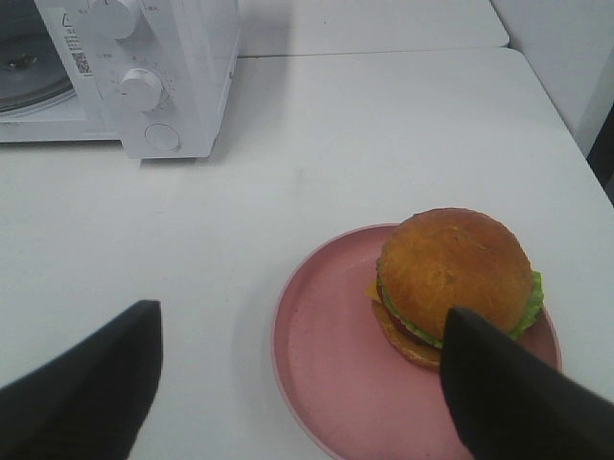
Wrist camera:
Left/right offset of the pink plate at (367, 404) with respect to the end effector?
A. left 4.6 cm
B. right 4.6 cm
B.
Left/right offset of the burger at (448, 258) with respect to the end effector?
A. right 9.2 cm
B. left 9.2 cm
A.
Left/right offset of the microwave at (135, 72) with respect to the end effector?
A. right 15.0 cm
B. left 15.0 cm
B.
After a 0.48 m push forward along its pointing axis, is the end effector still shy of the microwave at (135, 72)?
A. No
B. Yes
A.
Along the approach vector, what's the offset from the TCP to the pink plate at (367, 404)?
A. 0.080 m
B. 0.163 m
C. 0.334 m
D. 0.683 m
B.
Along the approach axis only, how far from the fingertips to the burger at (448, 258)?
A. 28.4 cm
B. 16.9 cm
B.
